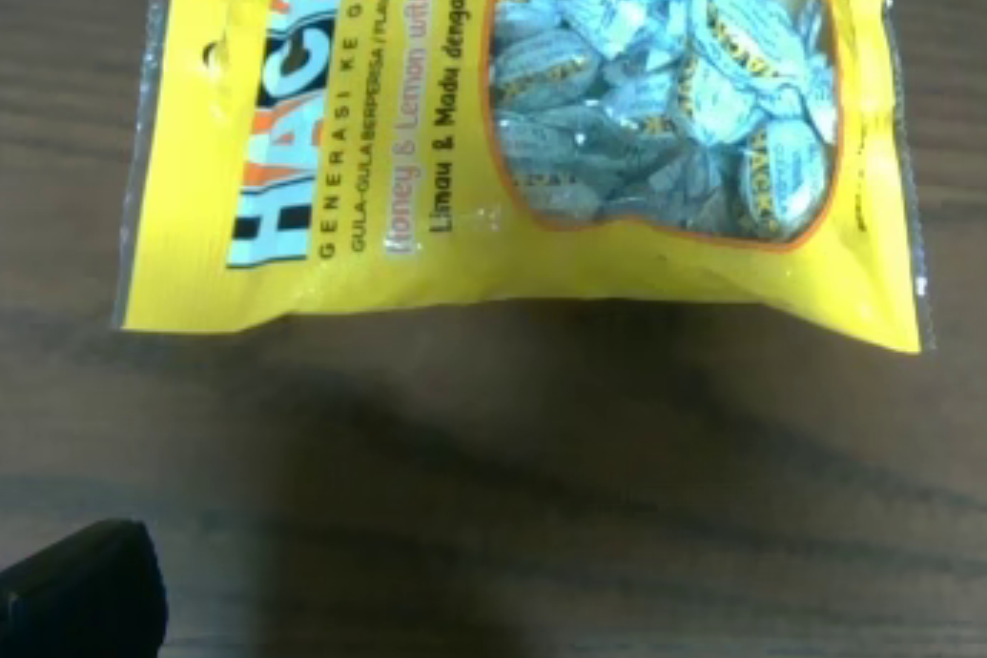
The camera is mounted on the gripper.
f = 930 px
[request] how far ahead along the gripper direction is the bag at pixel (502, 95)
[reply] 4.3 in.
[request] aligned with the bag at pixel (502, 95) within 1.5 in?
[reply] Yes.
